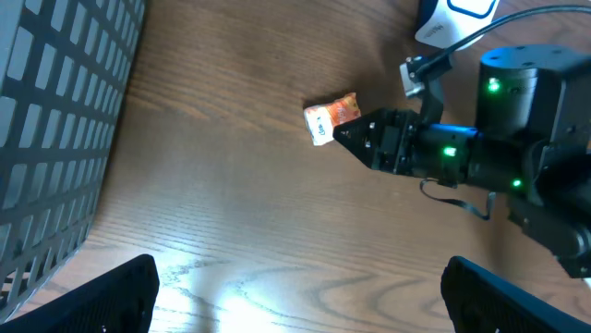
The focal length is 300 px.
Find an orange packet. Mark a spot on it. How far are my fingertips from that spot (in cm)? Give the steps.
Where the fingertips would meet: at (294, 273), depth ≈ 9.5 cm
Orange packet: at (331, 117), depth ≈ 39.7 cm
Forward = object depth - fingertip depth = 39.7 - 9.5 = 30.2 cm
Right of the fingertips ≈ 4.5 cm
Down from the fingertips ≈ -10.0 cm
Total distance = √(forward² + right² + down²) = √(30.2² + 4.5² + (-10.0)²) = 32.1 cm
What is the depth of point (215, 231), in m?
0.404
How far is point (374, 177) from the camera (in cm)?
45.2
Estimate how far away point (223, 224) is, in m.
0.406
